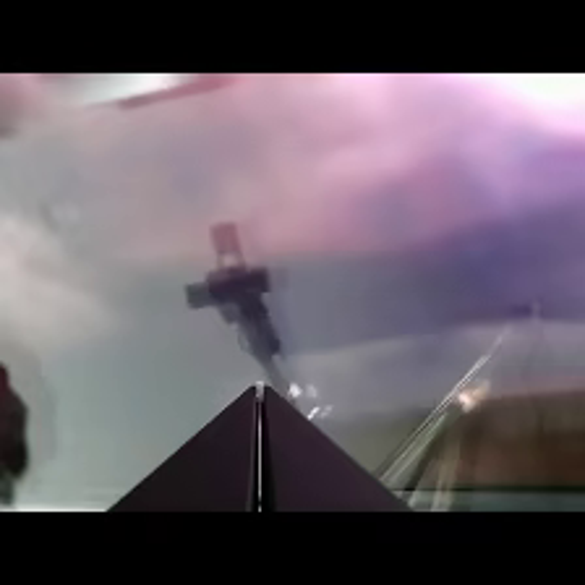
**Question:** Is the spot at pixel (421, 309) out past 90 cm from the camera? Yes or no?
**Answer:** no

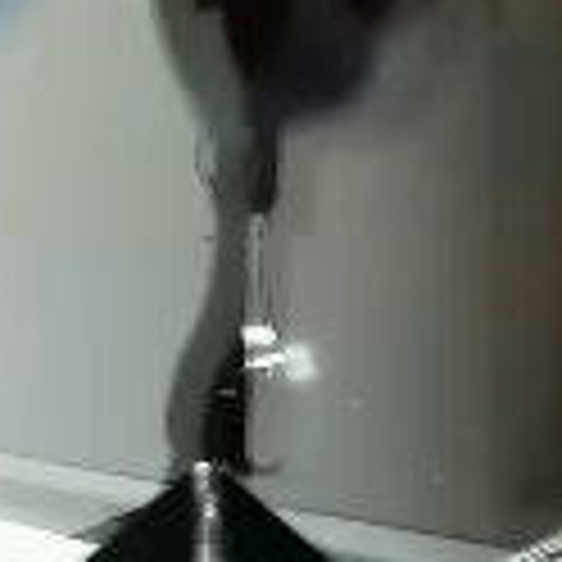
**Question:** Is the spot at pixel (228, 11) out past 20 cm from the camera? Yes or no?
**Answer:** yes

